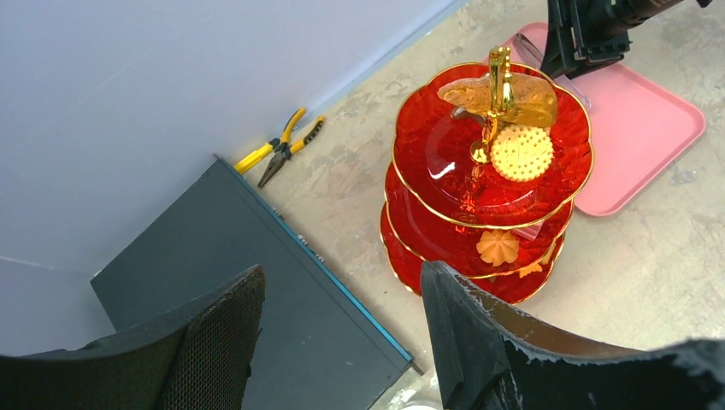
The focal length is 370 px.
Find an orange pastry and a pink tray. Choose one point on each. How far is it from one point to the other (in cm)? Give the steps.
Orange pastry: pixel (497, 247), depth ≈ 37.7 cm
Pink tray: pixel (648, 124), depth ≈ 51.6 cm
Difference in the image plane ≈ 31.0 cm
Depth difference = 51.6 − 37.7 = 13.9 cm
Distance = √(difference in the image plane² + depth difference²) = √(31.0² + 13.9²) = 34.0 cm
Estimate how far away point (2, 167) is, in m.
0.453
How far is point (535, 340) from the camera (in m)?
0.069
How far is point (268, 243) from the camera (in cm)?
53.6
